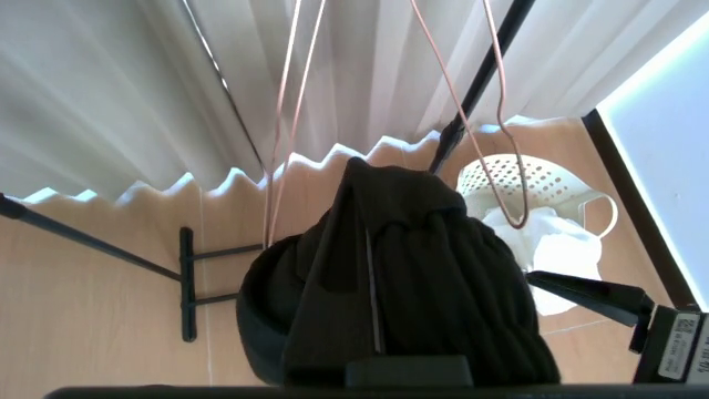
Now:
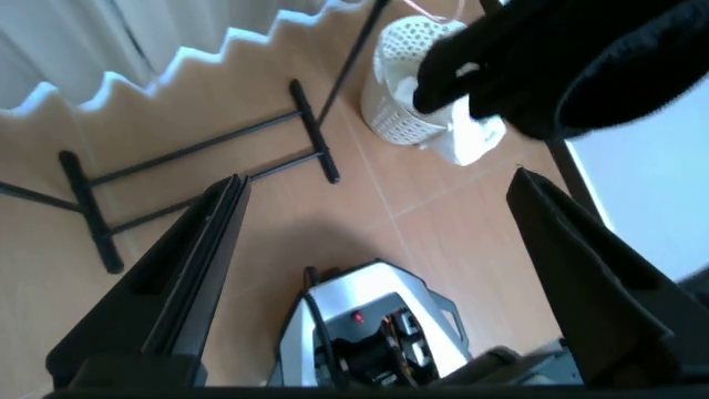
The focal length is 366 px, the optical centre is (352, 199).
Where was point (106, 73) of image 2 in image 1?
[232, 169]
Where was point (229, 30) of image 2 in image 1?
[335, 146]
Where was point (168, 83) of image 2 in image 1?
[277, 181]
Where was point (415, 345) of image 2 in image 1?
out of view
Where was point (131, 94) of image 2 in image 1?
[246, 187]
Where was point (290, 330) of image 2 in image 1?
out of view
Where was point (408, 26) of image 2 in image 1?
[497, 161]
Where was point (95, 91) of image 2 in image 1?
[221, 182]
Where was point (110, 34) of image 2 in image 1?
[237, 146]
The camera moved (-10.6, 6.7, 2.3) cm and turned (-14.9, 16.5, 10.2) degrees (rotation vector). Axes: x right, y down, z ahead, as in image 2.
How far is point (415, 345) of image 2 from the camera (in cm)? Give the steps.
Same point in image 1: out of view, so can't triangulate
Depth ≈ 100.7 cm
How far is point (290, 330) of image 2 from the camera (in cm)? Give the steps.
Same point in image 1: out of view, so can't triangulate
Depth ≈ 95.0 cm
